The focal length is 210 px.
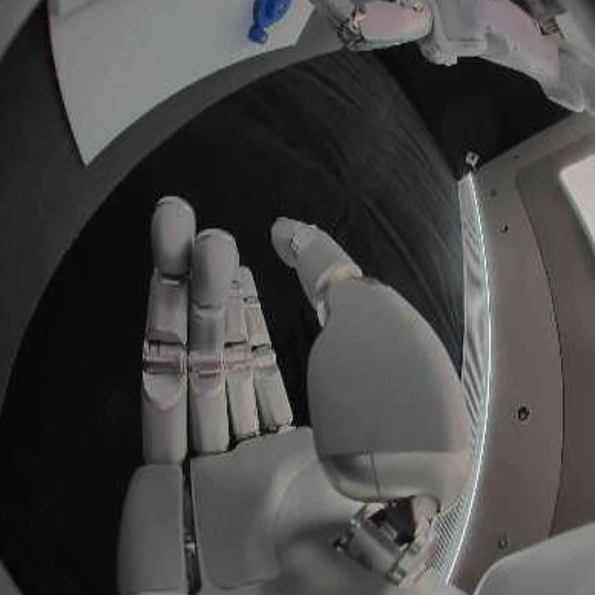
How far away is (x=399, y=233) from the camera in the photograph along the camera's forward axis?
1126 mm

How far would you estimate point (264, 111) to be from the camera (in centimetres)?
81.5

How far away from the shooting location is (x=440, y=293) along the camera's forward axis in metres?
1.27

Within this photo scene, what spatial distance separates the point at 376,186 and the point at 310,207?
54.4 cm

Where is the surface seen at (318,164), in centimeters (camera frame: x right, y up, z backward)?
(9.9, 50.3, -90.7)

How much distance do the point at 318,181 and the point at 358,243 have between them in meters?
0.29

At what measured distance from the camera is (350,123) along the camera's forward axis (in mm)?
1132

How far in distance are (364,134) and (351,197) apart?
537 mm

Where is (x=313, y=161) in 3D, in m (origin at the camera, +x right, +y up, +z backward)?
(0.076, 0.510, -0.896)

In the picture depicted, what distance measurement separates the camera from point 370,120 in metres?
1.28

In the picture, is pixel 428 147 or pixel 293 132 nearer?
pixel 293 132

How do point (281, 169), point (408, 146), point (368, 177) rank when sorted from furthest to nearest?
point (408, 146) > point (368, 177) > point (281, 169)

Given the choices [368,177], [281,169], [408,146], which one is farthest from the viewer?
[408,146]

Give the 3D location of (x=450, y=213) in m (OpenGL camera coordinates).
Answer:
(1.555, 0.702, -1.730)

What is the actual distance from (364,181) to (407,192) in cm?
48.8

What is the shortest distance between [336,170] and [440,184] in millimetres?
1620

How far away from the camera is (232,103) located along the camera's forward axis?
73.8cm

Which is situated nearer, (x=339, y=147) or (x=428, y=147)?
(x=339, y=147)

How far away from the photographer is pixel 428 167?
1.68m

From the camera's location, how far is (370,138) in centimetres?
120.4

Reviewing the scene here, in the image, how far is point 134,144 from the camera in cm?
16.1

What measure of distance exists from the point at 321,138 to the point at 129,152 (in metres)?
1.00
